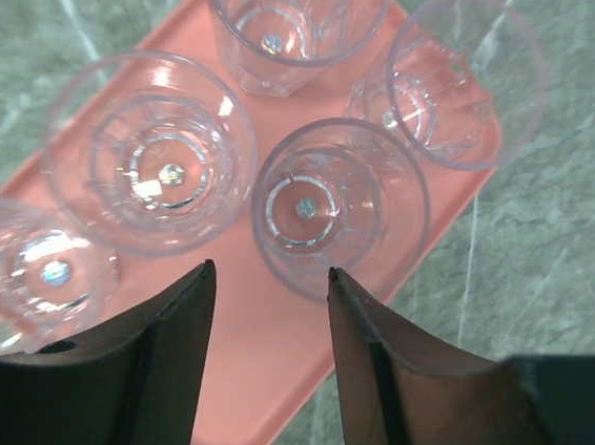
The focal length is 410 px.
* **the point at (316, 343) depth (from camera):** 27 cm
* **the point at (417, 268) depth (from camera):** 29 cm
* **the point at (233, 37) depth (from camera):** 18 cm
